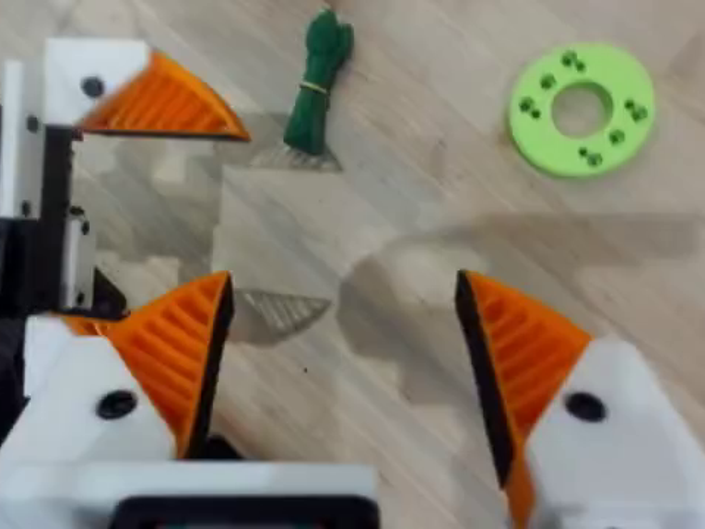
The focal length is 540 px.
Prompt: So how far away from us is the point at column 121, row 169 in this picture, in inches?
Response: 17.4 inches

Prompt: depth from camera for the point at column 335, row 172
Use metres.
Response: 0.408 metres

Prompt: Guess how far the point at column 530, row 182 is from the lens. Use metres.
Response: 0.382 metres

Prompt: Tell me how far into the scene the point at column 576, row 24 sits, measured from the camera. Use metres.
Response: 0.367 metres

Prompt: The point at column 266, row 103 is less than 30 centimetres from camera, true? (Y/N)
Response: N

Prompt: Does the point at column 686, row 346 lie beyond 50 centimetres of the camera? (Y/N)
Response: N

